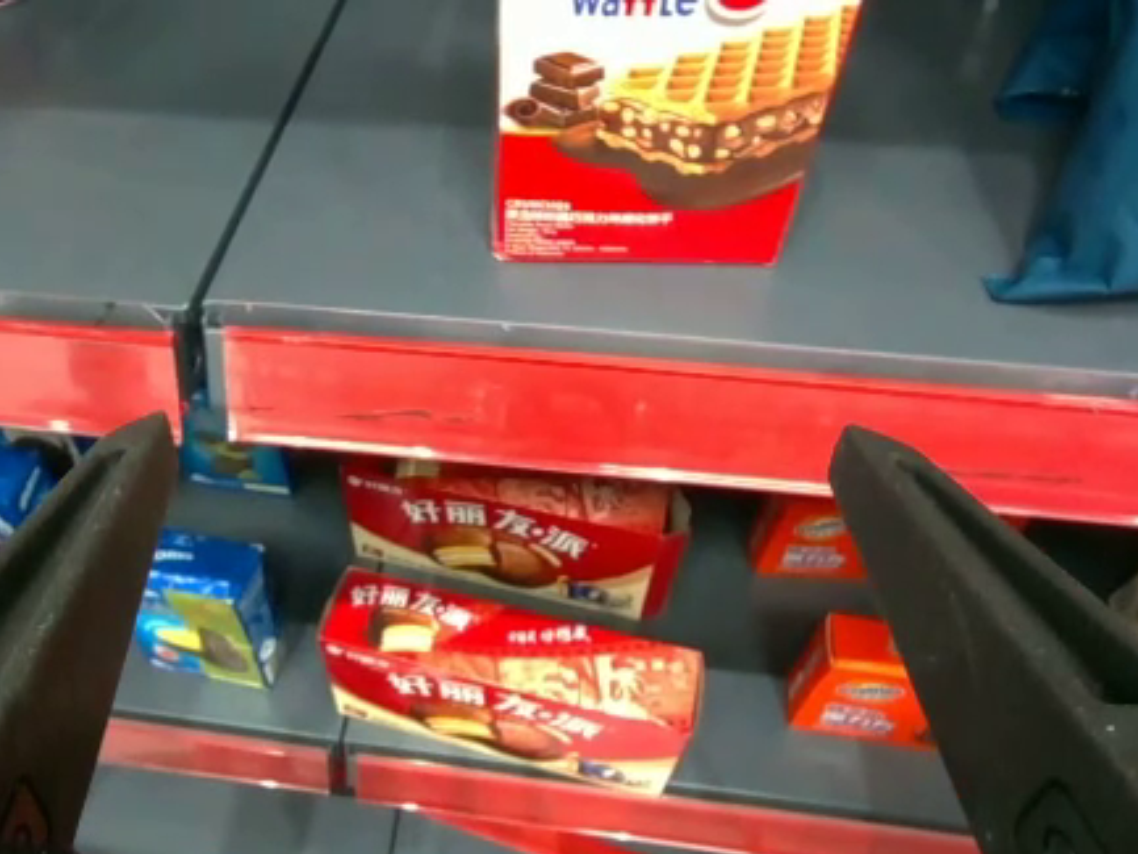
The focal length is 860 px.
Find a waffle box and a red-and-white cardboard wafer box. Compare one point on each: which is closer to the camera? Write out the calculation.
Waffle box: pixel (666, 93), depth: about 25.2 cm
Red-and-white cardboard wafer box: pixel (561, 695), depth: about 51.6 cm
Comparison: 25.2 < 51.6
Answer: waffle box
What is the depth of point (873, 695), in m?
0.550
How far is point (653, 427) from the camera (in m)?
0.282
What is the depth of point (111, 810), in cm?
93.5
